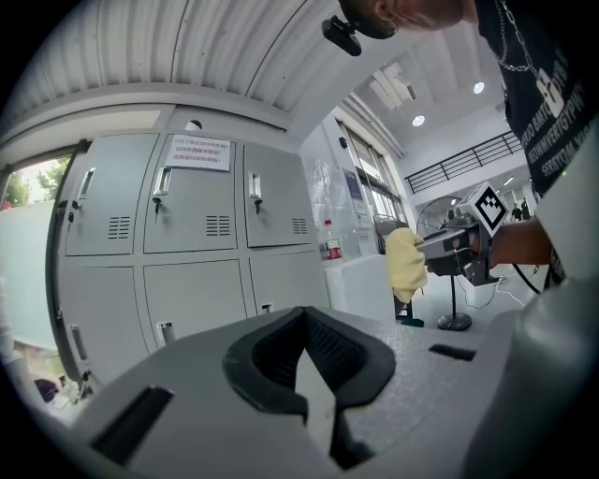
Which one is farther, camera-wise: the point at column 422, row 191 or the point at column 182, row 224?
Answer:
the point at column 422, row 191
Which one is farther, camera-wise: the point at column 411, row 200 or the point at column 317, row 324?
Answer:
the point at column 411, row 200
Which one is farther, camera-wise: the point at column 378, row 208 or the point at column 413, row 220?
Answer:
the point at column 413, row 220
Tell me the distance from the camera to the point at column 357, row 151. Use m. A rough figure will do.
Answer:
3.1 meters
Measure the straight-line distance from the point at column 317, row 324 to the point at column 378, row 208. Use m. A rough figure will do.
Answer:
3.4 meters
